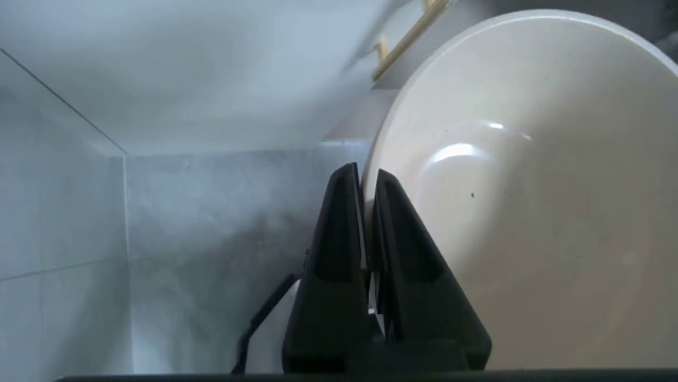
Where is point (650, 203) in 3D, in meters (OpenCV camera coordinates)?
(0.132, 0.003, 0.144)

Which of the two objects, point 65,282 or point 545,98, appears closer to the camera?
point 545,98

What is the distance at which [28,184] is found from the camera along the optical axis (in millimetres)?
404

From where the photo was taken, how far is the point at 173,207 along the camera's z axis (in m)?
0.800

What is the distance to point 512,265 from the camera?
160 millimetres

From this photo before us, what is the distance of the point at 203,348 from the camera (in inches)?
31.93

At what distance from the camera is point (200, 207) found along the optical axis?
819 mm

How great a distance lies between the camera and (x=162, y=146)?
2.153ft

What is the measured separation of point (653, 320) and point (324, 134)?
2.037 ft

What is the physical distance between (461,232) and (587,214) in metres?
0.058

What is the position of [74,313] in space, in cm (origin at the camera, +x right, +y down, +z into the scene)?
(-39.4, 17.8, 51.5)

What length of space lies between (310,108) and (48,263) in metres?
0.413

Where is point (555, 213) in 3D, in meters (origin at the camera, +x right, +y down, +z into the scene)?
(0.102, 0.009, 0.160)

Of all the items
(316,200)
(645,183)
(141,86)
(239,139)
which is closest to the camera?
(645,183)

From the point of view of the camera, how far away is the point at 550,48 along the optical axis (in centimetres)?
12.6

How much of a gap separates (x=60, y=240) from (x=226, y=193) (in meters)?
0.385

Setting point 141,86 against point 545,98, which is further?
point 141,86

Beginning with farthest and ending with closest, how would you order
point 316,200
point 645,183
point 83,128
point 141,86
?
1. point 316,200
2. point 83,128
3. point 141,86
4. point 645,183

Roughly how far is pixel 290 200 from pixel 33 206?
21.07 inches

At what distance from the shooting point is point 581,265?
0.154 m

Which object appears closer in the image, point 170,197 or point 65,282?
point 65,282

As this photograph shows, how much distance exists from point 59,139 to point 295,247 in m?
0.537

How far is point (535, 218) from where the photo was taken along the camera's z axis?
0.162 metres
